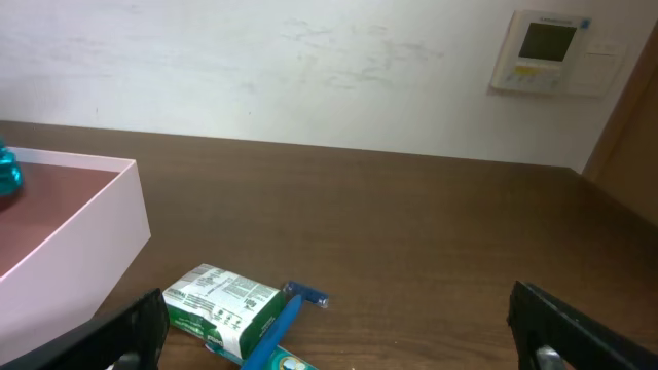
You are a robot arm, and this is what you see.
Operator: I'm trying to figure out if the spot at pixel (205, 313) or the spot at pixel (531, 162) is closer to the camera. Which?
Robot: spot at pixel (205, 313)
Operator: For the spot at pixel (446, 273) and the spot at pixel (631, 145), whose distance to the camera is larger?
Robot: spot at pixel (631, 145)
Operator: Which has the larger distance to the camera, the spot at pixel (485, 159) or the spot at pixel (58, 292)?
Robot: spot at pixel (485, 159)
